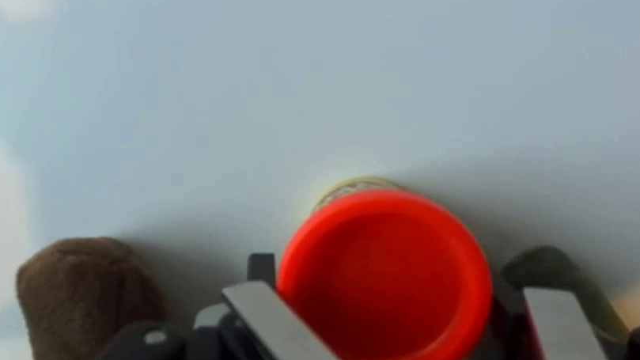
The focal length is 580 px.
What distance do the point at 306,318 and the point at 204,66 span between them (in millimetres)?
88

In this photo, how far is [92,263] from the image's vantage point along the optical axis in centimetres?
16.0

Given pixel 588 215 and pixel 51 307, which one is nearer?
pixel 51 307

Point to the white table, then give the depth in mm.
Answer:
(308, 38), 184 mm

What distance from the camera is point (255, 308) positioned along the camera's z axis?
0.397 ft

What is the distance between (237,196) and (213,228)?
0.014m

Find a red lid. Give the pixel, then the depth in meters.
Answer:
(386, 284), 0.146 meters

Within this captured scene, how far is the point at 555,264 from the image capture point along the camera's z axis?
0.190 meters

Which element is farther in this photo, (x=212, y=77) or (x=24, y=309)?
(x=212, y=77)

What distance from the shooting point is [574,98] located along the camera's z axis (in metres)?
0.188

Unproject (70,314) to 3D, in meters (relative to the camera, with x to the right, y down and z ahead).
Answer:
(-0.070, 0.037, 0.154)

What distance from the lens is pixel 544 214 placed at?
0.645ft

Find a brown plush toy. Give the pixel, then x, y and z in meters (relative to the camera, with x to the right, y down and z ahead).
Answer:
(85, 308), at (-0.066, 0.036, 0.155)

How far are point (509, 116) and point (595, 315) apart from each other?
0.069 meters

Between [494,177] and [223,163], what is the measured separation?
0.088 metres

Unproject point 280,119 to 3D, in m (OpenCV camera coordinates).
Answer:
(-0.013, -0.019, 0.189)

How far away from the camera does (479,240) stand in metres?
0.198

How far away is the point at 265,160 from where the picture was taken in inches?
7.55

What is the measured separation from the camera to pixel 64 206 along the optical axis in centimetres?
19.5
